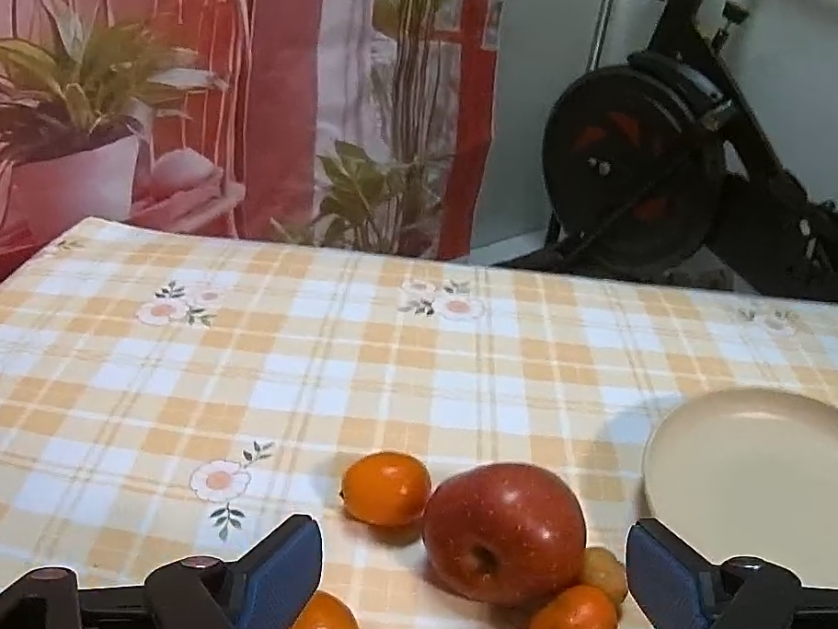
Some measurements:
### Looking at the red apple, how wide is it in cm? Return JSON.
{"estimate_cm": 6.4}

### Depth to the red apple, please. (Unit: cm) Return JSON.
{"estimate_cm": 25.8}

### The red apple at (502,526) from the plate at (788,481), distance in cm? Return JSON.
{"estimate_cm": 20.1}

